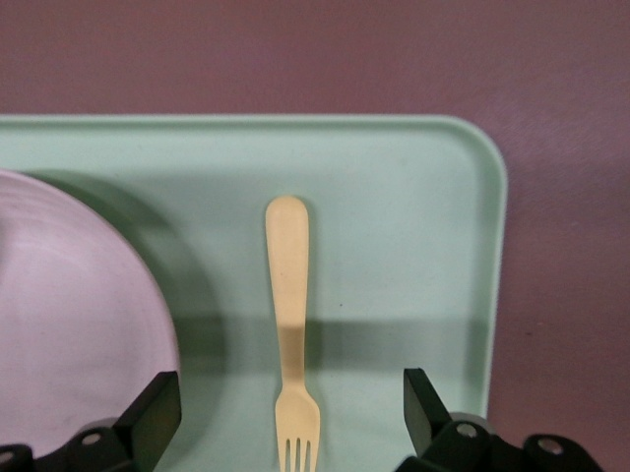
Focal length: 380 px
Prompt: What planar nudge makes the fingers point straight at the fork near (291, 324)?
Response: Left 0.2 centimetres / up 0.9 centimetres

Prompt: Along the tool's pointing axis, how far past the tip is the fork near (291, 324)?
Response: 3.8 centimetres

